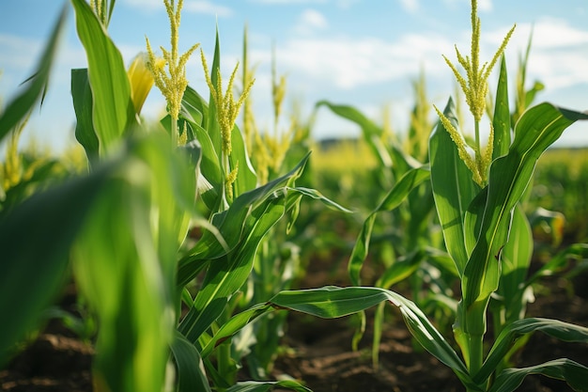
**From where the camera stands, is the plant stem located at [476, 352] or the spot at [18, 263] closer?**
spot at [18, 263]

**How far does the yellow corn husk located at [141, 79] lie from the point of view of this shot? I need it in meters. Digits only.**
1.66

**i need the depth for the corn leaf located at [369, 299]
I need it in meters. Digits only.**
1.70

